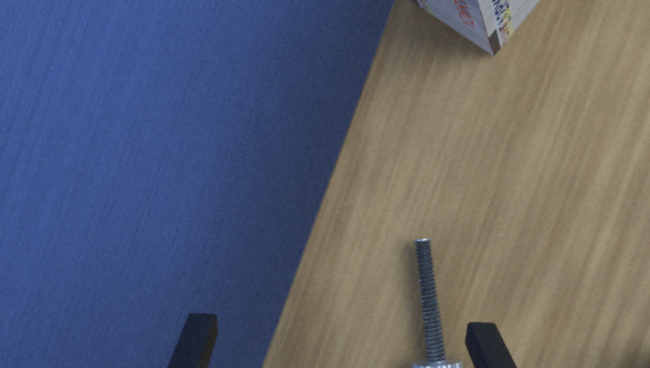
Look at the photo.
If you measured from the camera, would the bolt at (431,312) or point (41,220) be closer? Between point (41,220) and the bolt at (431,312), the nearer to the camera turns out to be the bolt at (431,312).
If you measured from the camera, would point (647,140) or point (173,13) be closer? Between point (173,13) and point (647,140), the nearer to the camera turns out to be point (647,140).
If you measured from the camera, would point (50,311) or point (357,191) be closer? Between point (357,191) and point (50,311), the nearer to the camera turns out to be point (357,191).
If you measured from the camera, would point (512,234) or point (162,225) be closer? Between point (162,225) and point (512,234), the nearer to the camera turns out to be point (512,234).
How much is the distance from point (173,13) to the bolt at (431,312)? The direct distance between point (173,13) and the bolt at (431,312) works out to 34.7 centimetres.
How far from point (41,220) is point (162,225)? Point (162,225) and point (41,220) sit about 14.2 centimetres from each other.
